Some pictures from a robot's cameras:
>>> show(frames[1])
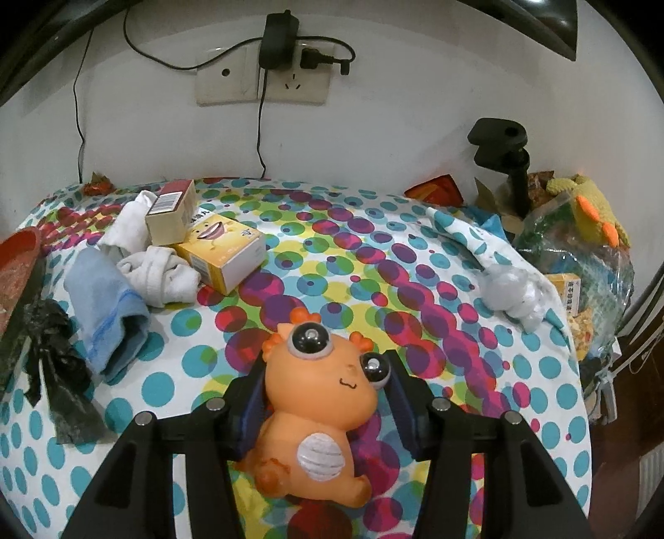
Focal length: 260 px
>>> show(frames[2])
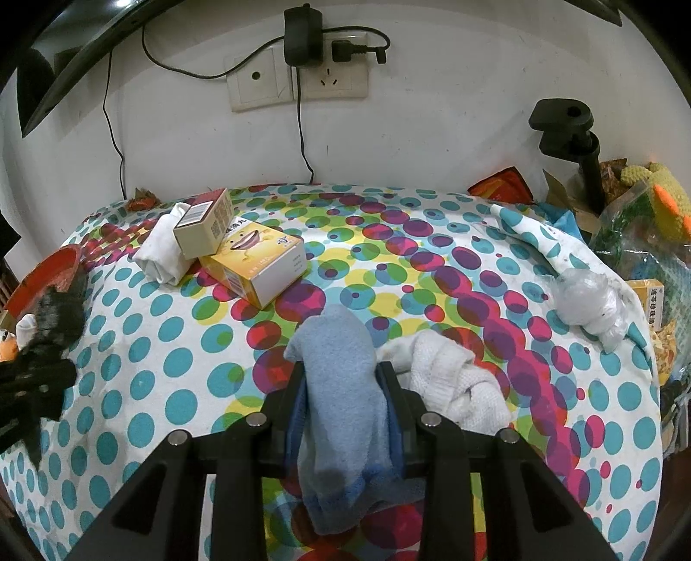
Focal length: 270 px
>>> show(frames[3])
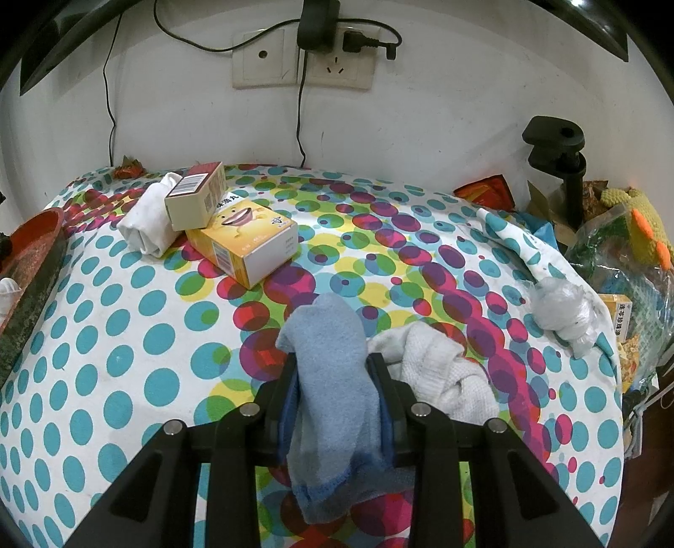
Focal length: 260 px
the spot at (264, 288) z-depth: 173 mm
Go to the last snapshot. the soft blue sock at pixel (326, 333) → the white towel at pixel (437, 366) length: 50 mm
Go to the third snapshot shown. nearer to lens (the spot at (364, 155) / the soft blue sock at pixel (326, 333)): the soft blue sock at pixel (326, 333)
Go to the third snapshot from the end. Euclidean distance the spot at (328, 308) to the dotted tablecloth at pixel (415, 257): 114 mm
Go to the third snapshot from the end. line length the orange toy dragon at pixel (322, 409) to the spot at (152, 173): 419 mm
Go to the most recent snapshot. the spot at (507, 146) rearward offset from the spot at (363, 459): 160 mm
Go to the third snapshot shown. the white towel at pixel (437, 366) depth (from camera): 102 mm
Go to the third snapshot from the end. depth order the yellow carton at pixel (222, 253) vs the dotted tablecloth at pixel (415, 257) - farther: the dotted tablecloth
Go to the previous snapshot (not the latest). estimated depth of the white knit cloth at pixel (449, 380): 99 mm
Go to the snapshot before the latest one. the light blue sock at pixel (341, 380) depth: 93 mm
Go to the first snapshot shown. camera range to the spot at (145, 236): 177 mm
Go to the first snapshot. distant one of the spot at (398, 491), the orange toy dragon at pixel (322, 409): the spot at (398, 491)
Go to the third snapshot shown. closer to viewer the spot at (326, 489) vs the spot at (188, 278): the spot at (326, 489)
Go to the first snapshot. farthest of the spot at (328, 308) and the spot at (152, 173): the spot at (152, 173)
